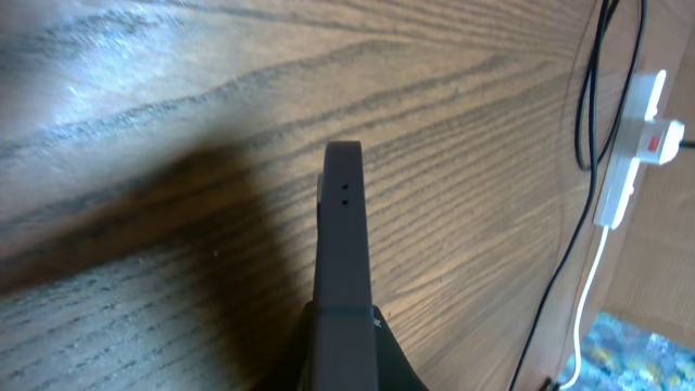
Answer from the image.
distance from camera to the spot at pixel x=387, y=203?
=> Approximately 16.0 cm.
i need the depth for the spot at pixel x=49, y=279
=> Approximately 8.1 cm.
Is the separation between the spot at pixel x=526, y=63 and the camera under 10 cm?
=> No.
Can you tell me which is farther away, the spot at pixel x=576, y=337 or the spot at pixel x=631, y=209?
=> The spot at pixel x=631, y=209.
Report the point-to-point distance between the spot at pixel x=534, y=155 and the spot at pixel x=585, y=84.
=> Approximately 9.8 cm.
